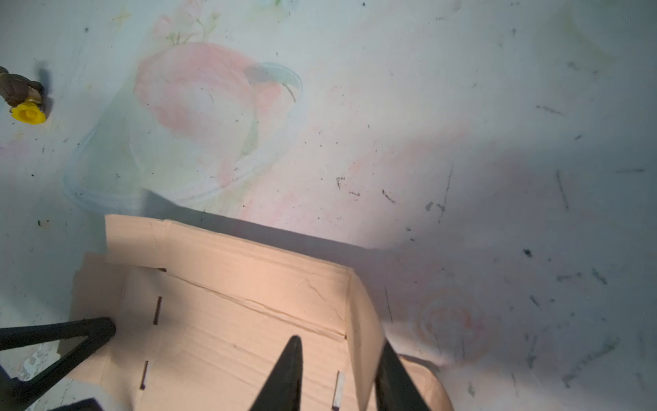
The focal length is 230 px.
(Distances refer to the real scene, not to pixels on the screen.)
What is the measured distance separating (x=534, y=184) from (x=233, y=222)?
0.585ft

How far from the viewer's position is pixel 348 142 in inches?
5.70

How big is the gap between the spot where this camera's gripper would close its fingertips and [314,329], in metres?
0.044

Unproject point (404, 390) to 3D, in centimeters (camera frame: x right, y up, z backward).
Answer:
(2.0, -4.7, -6.6)

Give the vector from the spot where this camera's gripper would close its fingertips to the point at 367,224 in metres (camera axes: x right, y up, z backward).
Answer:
(0.020, 0.045, -0.041)

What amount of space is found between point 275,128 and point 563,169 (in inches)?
6.41

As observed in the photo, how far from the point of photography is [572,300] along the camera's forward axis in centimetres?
10.3

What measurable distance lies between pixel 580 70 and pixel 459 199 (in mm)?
79

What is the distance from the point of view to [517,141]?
0.382ft

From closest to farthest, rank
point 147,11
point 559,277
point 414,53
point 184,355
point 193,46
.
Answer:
1. point 559,277
2. point 414,53
3. point 184,355
4. point 193,46
5. point 147,11

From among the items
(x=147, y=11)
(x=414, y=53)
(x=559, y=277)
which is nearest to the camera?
(x=559, y=277)

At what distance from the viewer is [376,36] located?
5.79 inches

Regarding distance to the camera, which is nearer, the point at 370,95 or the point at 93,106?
the point at 370,95

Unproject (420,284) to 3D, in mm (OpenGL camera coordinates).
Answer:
(46, -34, -123)

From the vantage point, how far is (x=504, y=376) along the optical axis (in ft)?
0.351

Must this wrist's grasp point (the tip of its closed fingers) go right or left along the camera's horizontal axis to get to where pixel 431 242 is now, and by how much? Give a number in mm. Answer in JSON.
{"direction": "right", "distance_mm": 53}

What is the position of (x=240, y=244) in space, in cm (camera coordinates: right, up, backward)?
(-6.0, -1.8, -14.8)

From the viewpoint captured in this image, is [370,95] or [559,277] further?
[370,95]

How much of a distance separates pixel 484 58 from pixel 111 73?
13.01 inches

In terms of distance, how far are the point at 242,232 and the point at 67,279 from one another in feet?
0.666

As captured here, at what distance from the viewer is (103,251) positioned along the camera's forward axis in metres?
0.207

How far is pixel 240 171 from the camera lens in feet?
0.554

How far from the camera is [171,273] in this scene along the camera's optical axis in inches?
6.82

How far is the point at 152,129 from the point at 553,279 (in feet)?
0.975

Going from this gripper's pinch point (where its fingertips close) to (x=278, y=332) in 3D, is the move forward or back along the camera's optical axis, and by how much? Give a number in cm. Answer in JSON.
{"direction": "forward", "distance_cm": 4.9}

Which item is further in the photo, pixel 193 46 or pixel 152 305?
pixel 193 46

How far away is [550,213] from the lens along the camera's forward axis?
0.357ft
